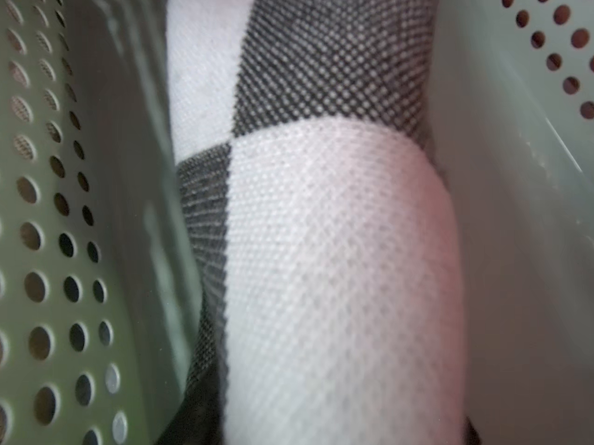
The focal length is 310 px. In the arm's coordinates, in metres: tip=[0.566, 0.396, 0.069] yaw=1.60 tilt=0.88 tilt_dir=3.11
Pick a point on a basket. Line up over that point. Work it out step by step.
Basket: at (593, 111)
Going straight down, the gripper lands at: (294, 361)
Error right in the picture ≈ 0.146 m
Error up in the picture ≈ 0.107 m
Picture right, in the arm's axes = (cos(yaw), sin(yaw)) = (cos(1.60), sin(1.60)) = (-0.029, 1.000)
Picture up, in the arm's axes = (-sin(yaw), cos(yaw)) = (-1.000, -0.029)
Move = error right · picture right + error up · picture up = 0.146 · (-0.029, 1.000) + 0.107 · (-1.000, -0.029) = (-0.111, 0.143) m
New position = tip + move = (0.566, 0.396) + (-0.111, 0.143) = (0.455, 0.539) m
Distance to move = √((-0.111)² + 0.143²) = 0.181 m
Already lined up (within 0.02 m)? 0.181 ≥ 0.02, so no
